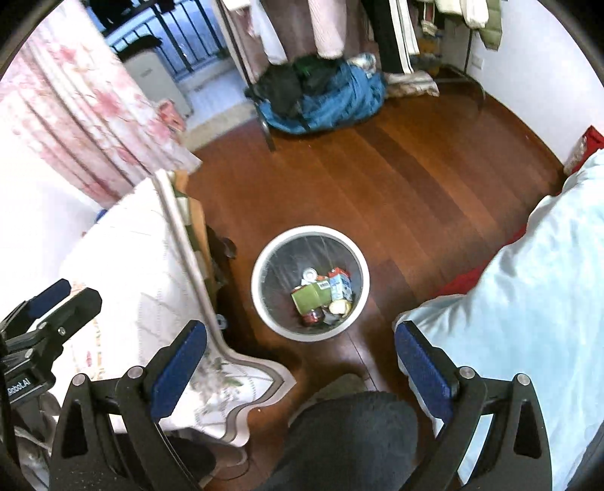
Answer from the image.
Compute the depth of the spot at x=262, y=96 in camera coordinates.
About 937 millimeters
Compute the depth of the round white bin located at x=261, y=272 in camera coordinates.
About 518 millimeters
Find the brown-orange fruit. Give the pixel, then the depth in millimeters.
No brown-orange fruit in this image
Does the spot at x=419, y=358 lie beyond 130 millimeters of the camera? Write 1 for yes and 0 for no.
0
